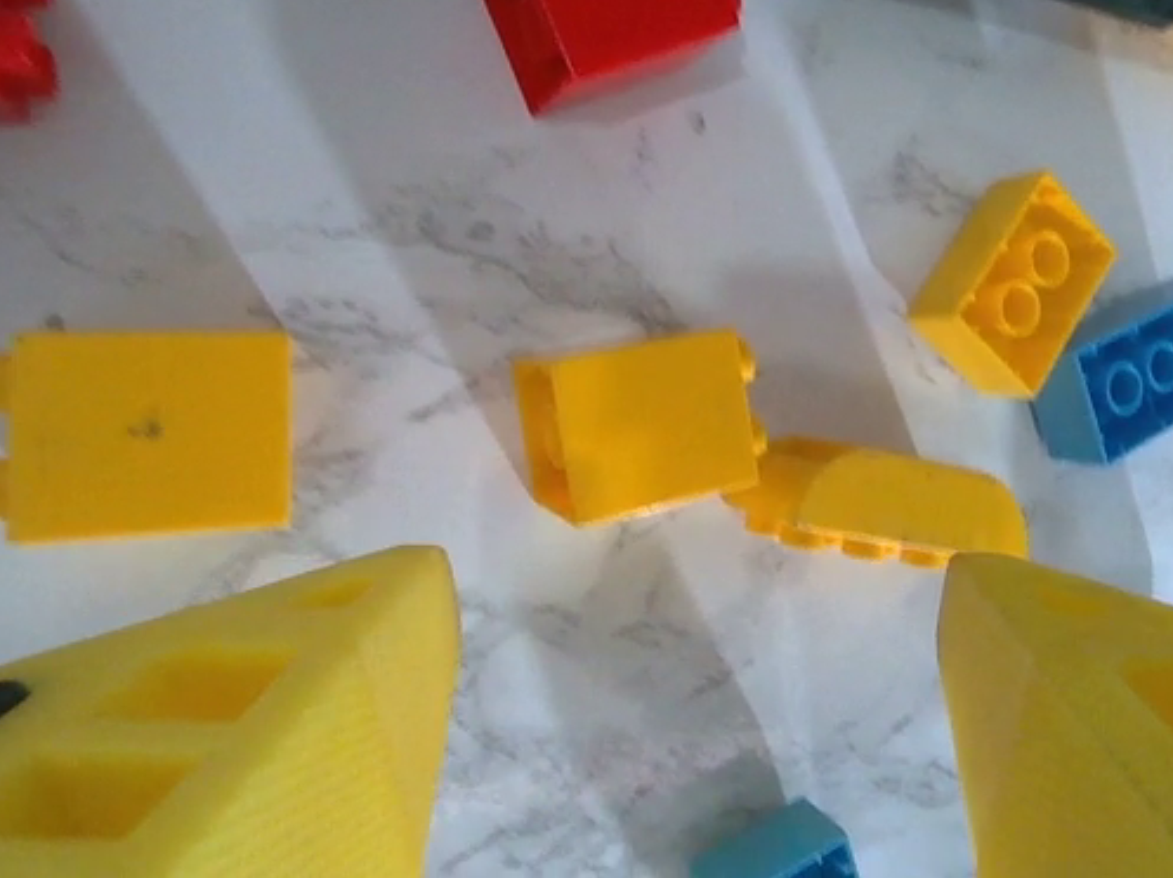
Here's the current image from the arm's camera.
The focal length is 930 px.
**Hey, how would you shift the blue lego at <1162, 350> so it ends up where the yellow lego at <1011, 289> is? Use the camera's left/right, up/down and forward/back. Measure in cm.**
left 5; up 2; back 2

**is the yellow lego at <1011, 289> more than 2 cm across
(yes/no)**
yes

